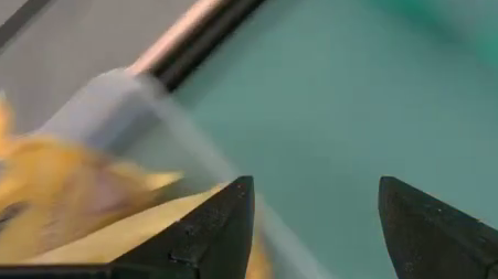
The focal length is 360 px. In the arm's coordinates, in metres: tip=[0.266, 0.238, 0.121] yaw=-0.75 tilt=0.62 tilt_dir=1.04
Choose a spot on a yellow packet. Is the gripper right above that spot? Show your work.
Yellow packet: at (18, 202)
Where the gripper would land: (330, 206)
Offset right in the image ≈ -0.132 m
Offset up in the image ≈ -0.001 m
Image right, in the arm's axes = (cos(yaw), sin(yaw)) = (cos(-0.75), sin(-0.75)) = (0.732, -0.682)
Image up, in the arm's axes = (-sin(yaw), cos(yaw)) = (0.682, 0.732)
Move = offset right * image right + offset up * image up = -0.132 * (0.732, -0.682) + (-0.001) * (0.682, 0.732) = (-0.097, 0.089) m
New position = tip + move = (0.266, 0.238) + (-0.097, 0.089) = (0.169, 0.327) m
Distance to move = sqrt((-0.097)^2 + 0.089^2) = 0.132 m
Lined up (within 0.02 m)? 0.132 >= 0.02, so no
